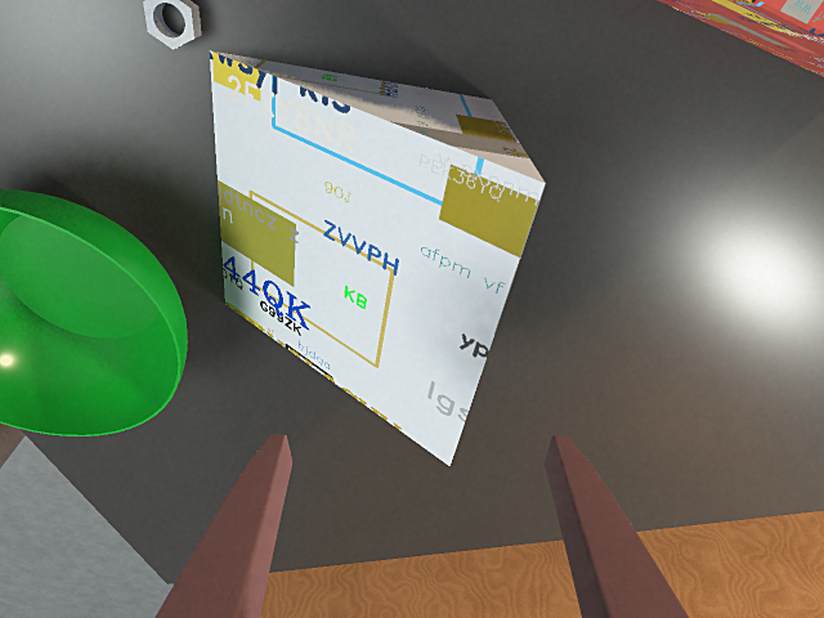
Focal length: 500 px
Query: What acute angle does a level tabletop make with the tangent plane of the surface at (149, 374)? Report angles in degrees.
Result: about 60 deg
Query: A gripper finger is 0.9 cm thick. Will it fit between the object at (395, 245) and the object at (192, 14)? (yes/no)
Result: no
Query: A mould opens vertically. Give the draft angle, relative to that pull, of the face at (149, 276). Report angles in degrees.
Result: about 9 deg
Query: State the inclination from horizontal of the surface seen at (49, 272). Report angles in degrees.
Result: about 0 deg
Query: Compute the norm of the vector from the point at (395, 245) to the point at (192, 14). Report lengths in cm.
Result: about 10.9 cm
